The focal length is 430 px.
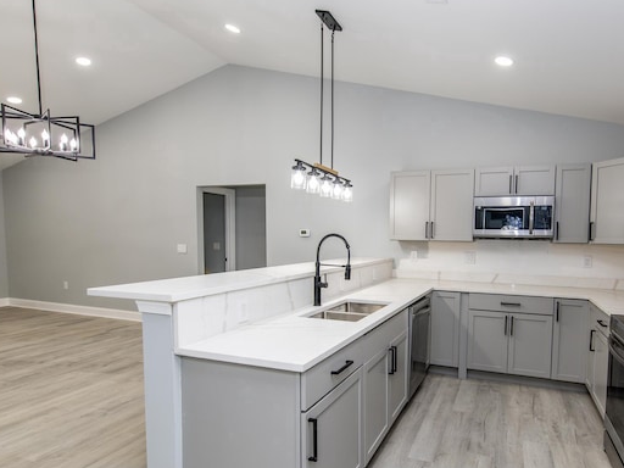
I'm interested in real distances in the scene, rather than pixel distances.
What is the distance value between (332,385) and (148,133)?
5.68 meters

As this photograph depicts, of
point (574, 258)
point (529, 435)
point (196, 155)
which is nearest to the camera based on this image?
point (529, 435)

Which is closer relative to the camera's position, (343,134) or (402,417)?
(402,417)

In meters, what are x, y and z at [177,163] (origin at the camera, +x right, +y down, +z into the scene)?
(-1.93, -1.00, 6.35)

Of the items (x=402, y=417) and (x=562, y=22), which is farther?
(x=402, y=417)

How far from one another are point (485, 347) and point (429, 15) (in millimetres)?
2830

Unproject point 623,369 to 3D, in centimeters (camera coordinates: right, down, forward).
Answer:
(174, 76, 226)

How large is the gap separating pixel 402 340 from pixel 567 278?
2152 mm

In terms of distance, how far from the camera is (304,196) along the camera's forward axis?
5492mm

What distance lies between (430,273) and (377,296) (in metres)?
1.48

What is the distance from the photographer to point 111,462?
2.65 m

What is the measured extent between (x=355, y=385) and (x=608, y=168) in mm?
3040

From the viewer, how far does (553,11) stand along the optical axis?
226cm

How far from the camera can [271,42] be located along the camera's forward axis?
14.5 ft

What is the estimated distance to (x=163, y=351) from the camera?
1928mm

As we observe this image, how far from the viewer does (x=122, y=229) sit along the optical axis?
22.2 ft

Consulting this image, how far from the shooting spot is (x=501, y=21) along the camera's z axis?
2.52 meters

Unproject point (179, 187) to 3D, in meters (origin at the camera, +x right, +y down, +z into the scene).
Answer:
(-1.90, -0.67, 6.33)

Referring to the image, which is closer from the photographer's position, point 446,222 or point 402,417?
point 402,417

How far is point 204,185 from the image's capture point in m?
6.17

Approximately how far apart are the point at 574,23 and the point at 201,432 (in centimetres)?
284

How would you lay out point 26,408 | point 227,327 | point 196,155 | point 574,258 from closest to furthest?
point 227,327
point 26,408
point 574,258
point 196,155

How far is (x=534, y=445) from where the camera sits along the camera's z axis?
107 inches
